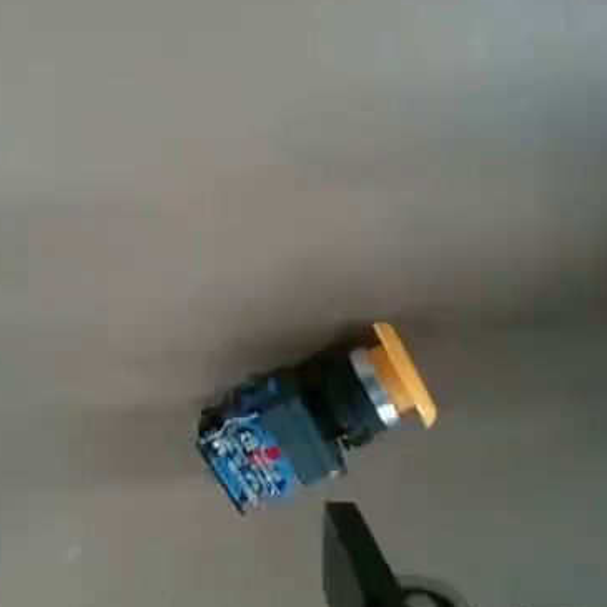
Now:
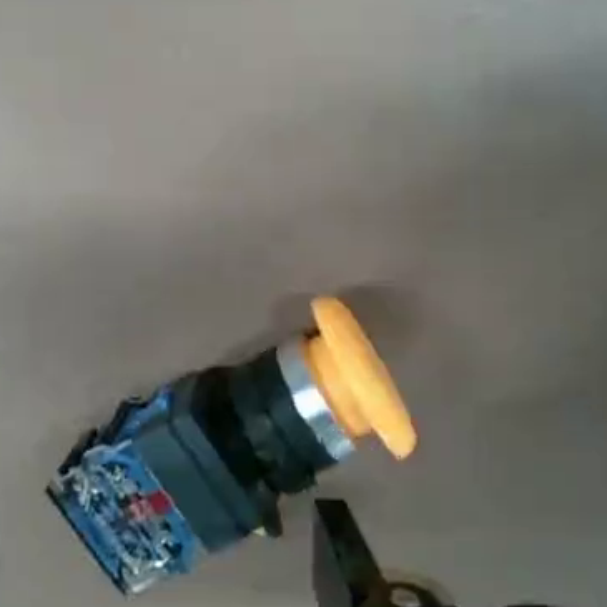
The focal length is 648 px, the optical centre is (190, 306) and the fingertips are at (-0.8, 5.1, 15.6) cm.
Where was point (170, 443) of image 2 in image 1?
[284, 416]
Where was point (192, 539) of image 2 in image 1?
[293, 477]
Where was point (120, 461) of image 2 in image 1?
[249, 427]
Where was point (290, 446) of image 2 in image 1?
[359, 418]
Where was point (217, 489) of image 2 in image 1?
[312, 446]
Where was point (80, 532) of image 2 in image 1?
[217, 473]
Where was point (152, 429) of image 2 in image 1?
[272, 407]
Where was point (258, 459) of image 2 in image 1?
[339, 427]
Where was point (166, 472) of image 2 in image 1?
[280, 435]
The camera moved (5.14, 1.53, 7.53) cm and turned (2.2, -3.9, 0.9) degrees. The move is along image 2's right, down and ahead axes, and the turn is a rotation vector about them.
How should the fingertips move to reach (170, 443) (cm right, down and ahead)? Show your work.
Match in image 1: (284, 416)
Lens distortion: small
With the camera's turn undone = (284, 416) rotated by (-2.2, 3.9, -0.9) degrees = (332, 441)
Parallax in x = 332 − 170 = 162 px
Pixels from centre = 332 − 190 = 142 px
Depth = (focal length × move right − pixels from centre × move ahead) ÷ parallax = (648 × 5.14 − 142 × 7.53) ÷ 162 = (3330.72 − 1069.26) ÷ 162 = 2261.46 ÷ 162 = 14.0 cm
Right of the camera = (x − centre x) × depth ÷ focal length = (170 − 190) × 14.0 ÷ 648 = -0.4 cm
Down from the camera = (y − centre y) × depth ÷ focal length = (443 − 306) × 14.0 ÷ 648 = 3.0 cm
From the fingertips = (right, down, depth) − fingertips = (-0.4, 3.0, 14.0) − (-0.8, 5.1, 15.6) = (0.4, -2.1, -1.6) cm
Between the fingers? no
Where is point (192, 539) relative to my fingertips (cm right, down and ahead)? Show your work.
Match in image 1: (293, 477)
Lens distortion: small
With the camera's turn undone = (293, 477) rotated by (-2.2, 3.9, -0.9) degrees = (343, 504)
Parallax in x = 343 − 192 = 151 px
Pixels from centre = 343 − 190 = 153 px
Depth = (focal length × move right − pixels from centre × move ahead) ÷ parallax = (648 × 5.14 − 153 × 7.53) ÷ 151 = (3330.72 − 1152.09) ÷ 151 = 2178.63 ÷ 151 = 14.4 cm
Right of the camera = (x − centre x) × depth ÷ focal length = (192 − 190) × 14.4 ÷ 648 = 0.0 cm
Down from the camera = (y − centre y) × depth ÷ focal length = (539 − 306) × 14.4 ÷ 648 = 5.2 cm
From the fingertips = (right, down, depth) − fingertips = (0.0, 5.2, 14.4) − (-0.8, 5.1, 15.6) = (0.8, 0.1, -1.2) cm
Between the fingers? yes
